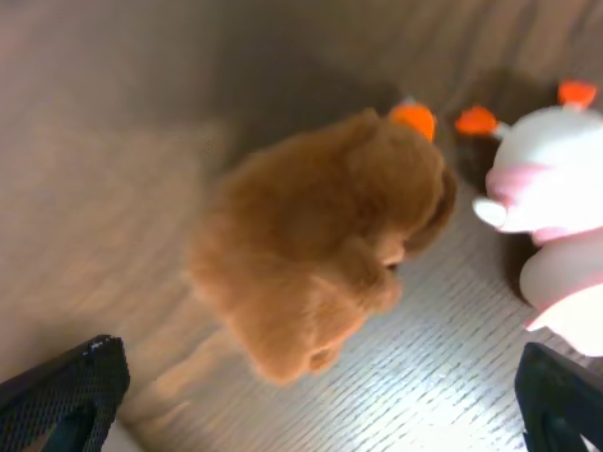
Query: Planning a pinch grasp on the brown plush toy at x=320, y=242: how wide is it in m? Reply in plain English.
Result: My estimate is 0.103 metres.
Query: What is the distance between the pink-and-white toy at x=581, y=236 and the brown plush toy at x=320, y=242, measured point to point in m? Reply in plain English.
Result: About 0.109 metres, straight-line.
